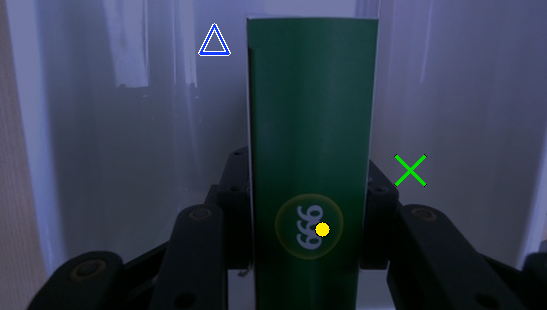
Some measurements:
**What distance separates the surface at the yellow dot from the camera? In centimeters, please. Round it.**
7

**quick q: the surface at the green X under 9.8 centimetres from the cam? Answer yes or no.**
no

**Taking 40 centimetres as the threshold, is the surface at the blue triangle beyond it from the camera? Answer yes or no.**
no

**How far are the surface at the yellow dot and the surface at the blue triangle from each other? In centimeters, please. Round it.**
17

